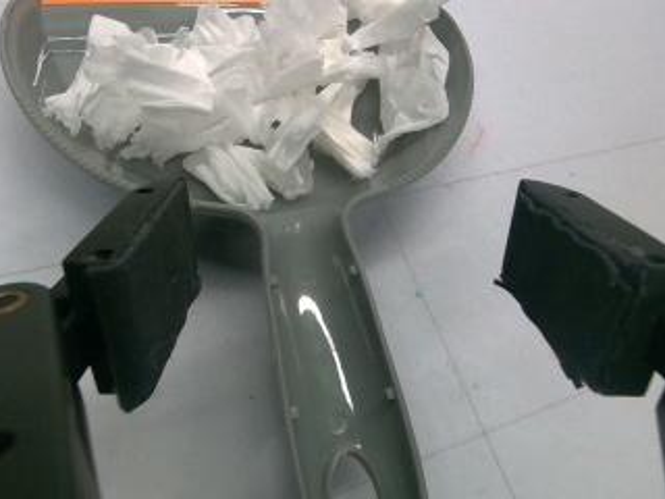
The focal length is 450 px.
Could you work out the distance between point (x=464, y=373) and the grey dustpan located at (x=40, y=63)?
Straight line: 0.191 m.
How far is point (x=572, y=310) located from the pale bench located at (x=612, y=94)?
Roughly 0.196 m.
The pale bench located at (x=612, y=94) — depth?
Around 0.230 m.
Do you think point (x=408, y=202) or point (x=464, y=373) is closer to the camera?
It's point (x=464, y=373).
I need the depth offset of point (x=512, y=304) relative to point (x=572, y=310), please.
Something like 0.076 m.
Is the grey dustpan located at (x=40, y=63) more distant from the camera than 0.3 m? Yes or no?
no
